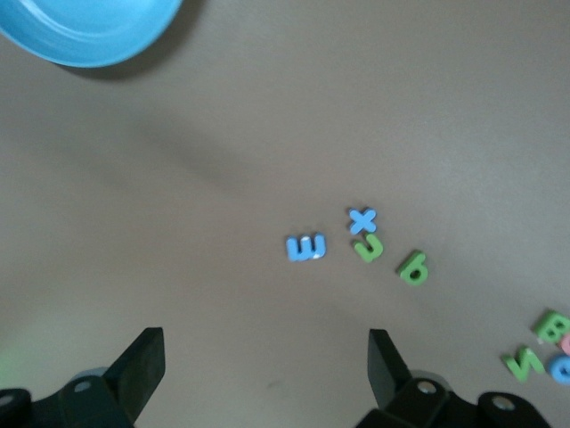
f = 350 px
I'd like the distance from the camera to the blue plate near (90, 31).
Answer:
11.6 inches.
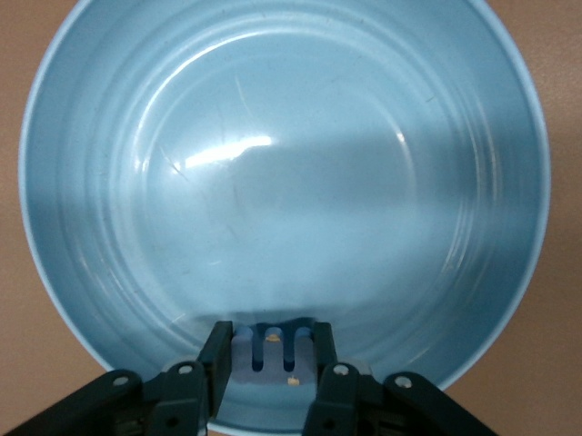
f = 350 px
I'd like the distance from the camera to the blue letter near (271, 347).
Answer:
5.9 inches.
